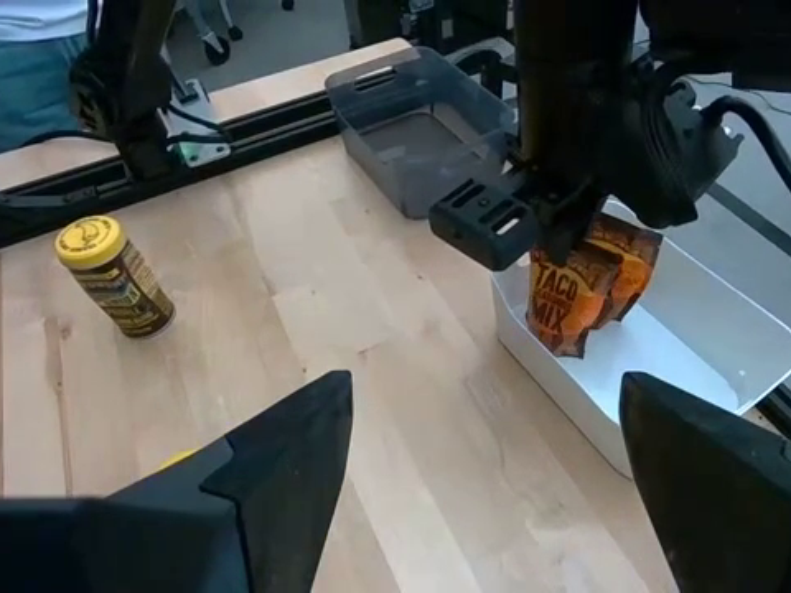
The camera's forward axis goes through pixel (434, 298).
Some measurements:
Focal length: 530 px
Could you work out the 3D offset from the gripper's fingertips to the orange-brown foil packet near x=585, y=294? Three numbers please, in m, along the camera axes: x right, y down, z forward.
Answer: (0.096, -0.021, 0.270)
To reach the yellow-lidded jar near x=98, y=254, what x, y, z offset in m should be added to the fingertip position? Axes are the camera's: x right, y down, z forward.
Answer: (-0.267, -0.052, 0.293)
